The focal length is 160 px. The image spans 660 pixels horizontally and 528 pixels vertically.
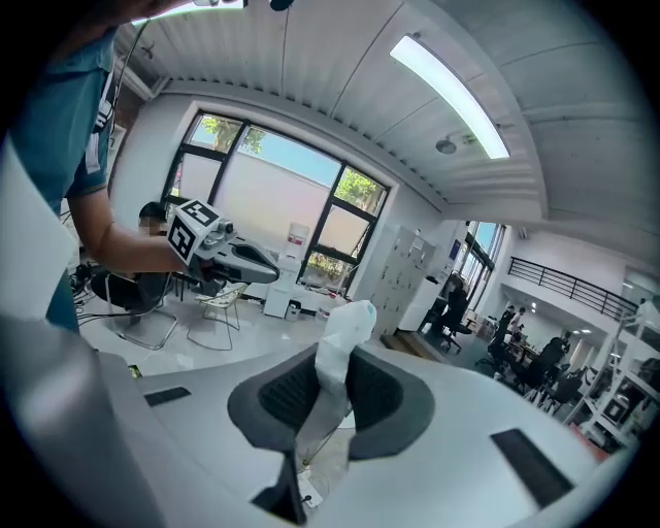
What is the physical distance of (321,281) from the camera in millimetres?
3346

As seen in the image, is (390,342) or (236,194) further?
(390,342)

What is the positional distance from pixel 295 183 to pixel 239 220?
4.054ft

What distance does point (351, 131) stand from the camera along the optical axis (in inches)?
86.93

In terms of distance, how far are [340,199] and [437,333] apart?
13.456ft

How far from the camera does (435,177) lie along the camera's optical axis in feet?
8.163

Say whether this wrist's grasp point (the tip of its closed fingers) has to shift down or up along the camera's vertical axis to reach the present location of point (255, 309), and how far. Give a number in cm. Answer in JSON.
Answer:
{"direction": "down", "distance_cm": 67.7}

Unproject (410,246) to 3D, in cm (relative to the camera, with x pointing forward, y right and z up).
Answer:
(261.3, 144.2, 35.4)

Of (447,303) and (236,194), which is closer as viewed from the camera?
(236,194)

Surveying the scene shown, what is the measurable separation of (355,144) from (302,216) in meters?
1.604

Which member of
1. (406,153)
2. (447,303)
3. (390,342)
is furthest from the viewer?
(447,303)

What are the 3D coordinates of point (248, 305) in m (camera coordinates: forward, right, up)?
(2.467, -1.409, -0.668)

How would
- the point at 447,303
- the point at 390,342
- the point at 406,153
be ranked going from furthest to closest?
the point at 447,303, the point at 390,342, the point at 406,153

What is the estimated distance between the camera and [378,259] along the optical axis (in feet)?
9.052

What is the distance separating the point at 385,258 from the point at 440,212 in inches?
88.85

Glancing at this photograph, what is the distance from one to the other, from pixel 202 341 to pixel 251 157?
300.0cm

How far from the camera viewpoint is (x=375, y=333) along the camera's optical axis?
9.786 feet

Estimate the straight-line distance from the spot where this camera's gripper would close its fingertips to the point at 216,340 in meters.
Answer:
2.104

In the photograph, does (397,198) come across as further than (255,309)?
Yes

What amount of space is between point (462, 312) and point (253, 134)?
6069mm

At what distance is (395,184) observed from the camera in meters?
2.854

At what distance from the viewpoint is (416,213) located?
10.193 feet

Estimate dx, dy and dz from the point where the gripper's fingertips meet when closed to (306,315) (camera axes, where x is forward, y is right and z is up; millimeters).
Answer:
(2873, -454, -894)

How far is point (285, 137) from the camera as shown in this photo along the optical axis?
7.725 ft

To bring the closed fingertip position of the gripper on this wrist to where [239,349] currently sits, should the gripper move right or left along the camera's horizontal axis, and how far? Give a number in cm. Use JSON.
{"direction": "left", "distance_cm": 106.4}

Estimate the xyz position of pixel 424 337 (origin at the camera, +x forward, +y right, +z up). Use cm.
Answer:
(311.6, 216.3, -163.5)

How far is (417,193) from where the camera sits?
9.800 ft
